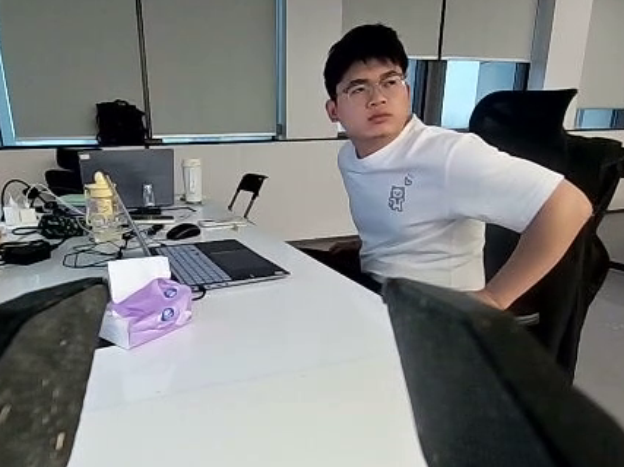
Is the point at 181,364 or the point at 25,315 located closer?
the point at 25,315

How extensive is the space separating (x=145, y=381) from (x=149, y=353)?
7.1 centimetres

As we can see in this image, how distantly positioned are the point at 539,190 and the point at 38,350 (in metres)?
0.908

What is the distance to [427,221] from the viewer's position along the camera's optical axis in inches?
39.33

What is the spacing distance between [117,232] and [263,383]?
80.1 cm

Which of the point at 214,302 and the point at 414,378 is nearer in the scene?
the point at 414,378

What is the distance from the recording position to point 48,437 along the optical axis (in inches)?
2.73

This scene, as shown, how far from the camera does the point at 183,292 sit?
62.1 centimetres

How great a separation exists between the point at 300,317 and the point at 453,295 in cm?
59.6

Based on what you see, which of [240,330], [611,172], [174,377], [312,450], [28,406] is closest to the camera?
[28,406]

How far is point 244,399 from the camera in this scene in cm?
45.6

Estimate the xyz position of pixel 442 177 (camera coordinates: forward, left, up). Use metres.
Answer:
(0.949, -0.260, 0.112)

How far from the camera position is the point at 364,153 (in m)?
1.050

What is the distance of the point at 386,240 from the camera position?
106.7 centimetres

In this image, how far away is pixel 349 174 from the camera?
1.086 meters

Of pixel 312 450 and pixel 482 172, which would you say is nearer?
pixel 312 450

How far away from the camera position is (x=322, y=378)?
0.502 meters

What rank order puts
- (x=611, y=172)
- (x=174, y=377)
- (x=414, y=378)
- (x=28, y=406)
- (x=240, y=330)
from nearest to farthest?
(x=28, y=406) → (x=414, y=378) → (x=174, y=377) → (x=240, y=330) → (x=611, y=172)

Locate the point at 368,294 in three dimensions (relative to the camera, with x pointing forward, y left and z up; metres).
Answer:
(0.783, -0.098, -0.106)

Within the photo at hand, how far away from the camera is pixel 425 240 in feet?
3.352

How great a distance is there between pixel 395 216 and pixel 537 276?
0.979ft

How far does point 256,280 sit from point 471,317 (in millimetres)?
767

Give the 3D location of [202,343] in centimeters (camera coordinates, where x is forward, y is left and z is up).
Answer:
(58.0, 14.8, -15.0)
